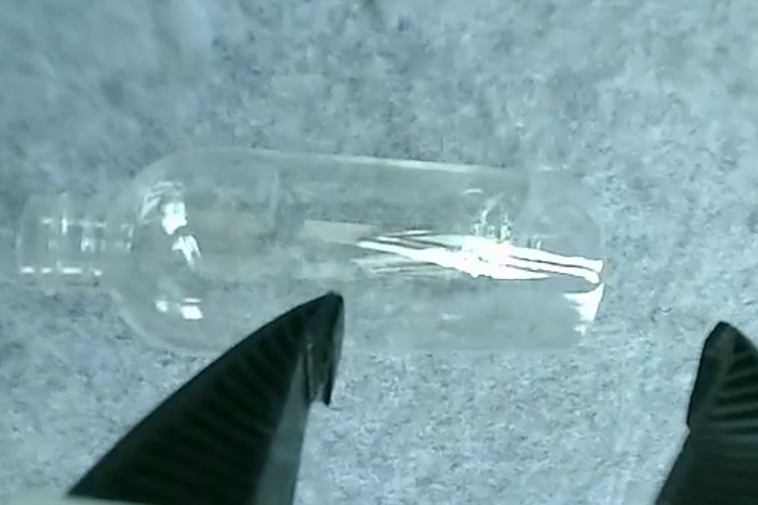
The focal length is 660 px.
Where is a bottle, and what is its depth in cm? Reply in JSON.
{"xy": [447, 257], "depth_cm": 16.9}
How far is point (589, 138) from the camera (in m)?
0.16
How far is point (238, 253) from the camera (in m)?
0.16
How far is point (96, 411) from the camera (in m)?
0.18
